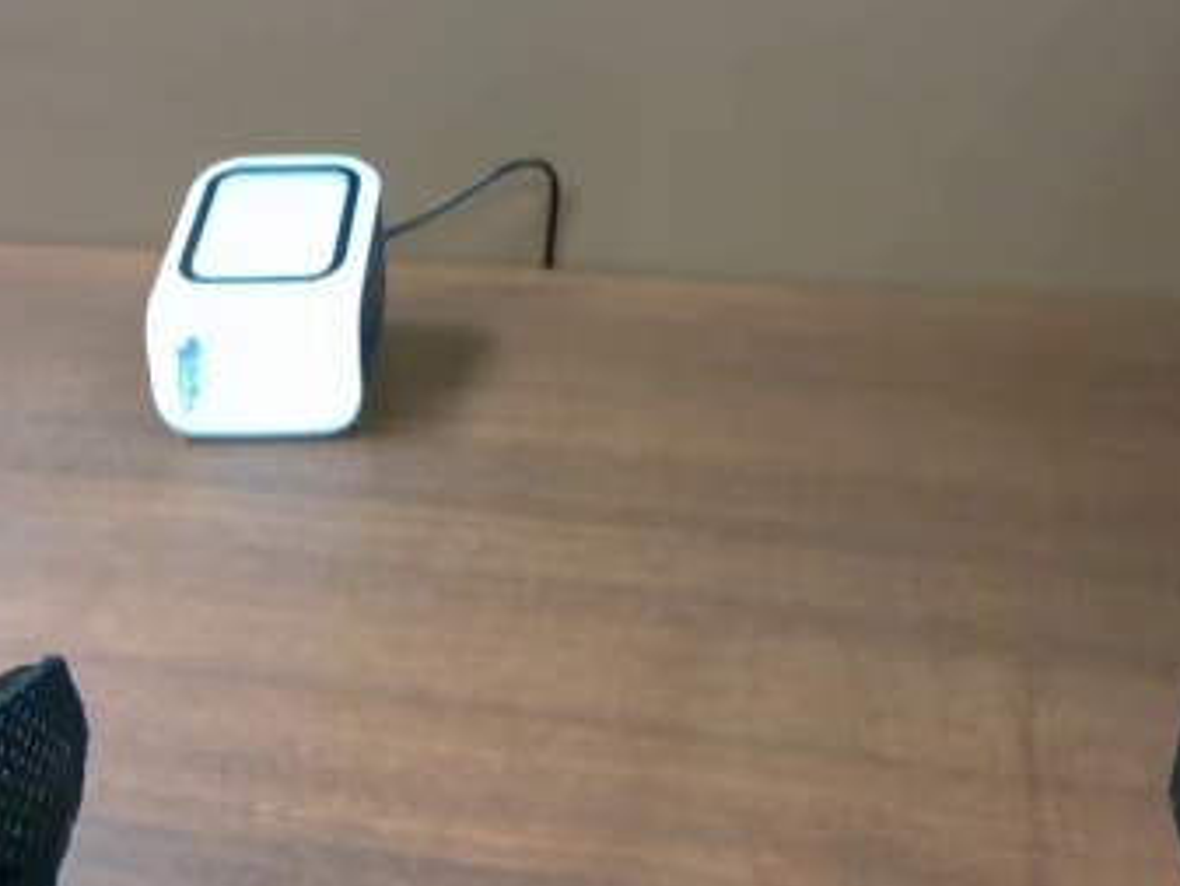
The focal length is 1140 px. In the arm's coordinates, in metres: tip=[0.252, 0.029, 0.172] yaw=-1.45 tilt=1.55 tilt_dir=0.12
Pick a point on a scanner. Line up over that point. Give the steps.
Scanner: at (267, 302)
Spot straight below the gripper: below the picture
Error right in the picture ≈ -0.152 m
Error up in the picture ≈ 0.353 m
Picture right, in the arm's axes = (cos(yaw), sin(yaw)) = (cos(-1.45), sin(-1.45)) = (0.121, -0.993)
Picture up, in the arm's axes = (-sin(yaw), cos(yaw)) = (0.993, 0.121)
Move = error right × picture right + error up × picture up = -0.152 × (0.121, -0.993) + 0.353 × (0.993, 0.121) = (0.332, 0.194) m
Target = tip + move = (0.252, 0.029) + (0.332, 0.194) = (0.584, 0.223) m
Distance to move = √(0.332² + 0.194²) = 0.385 m
Lined up to begin with (within 0.02 m)? 0.385 ≥ 0.02, so no
